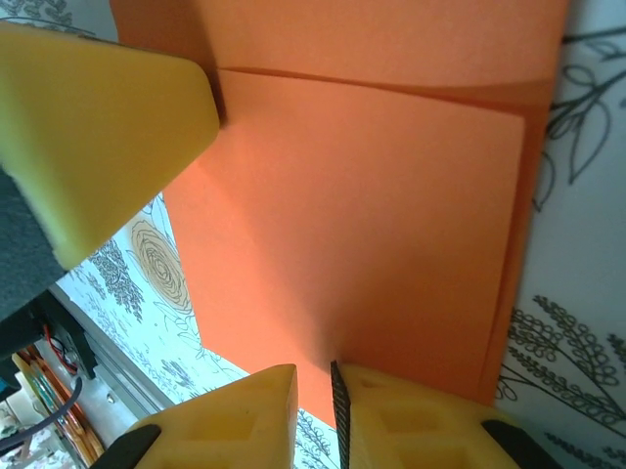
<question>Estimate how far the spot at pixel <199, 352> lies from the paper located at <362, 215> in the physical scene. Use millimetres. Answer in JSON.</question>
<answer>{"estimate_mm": 114}</answer>
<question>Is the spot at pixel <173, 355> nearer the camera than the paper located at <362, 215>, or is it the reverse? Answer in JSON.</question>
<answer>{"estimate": "paper located at <362, 215>"}</answer>
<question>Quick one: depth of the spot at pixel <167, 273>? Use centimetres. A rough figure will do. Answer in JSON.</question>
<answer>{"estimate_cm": 14}</answer>
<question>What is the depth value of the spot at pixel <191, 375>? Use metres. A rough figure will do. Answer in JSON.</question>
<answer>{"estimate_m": 0.17}</answer>
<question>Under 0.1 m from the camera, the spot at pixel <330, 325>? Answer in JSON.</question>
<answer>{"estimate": true}</answer>
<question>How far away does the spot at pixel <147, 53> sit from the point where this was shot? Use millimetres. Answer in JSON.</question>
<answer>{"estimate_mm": 63}</answer>
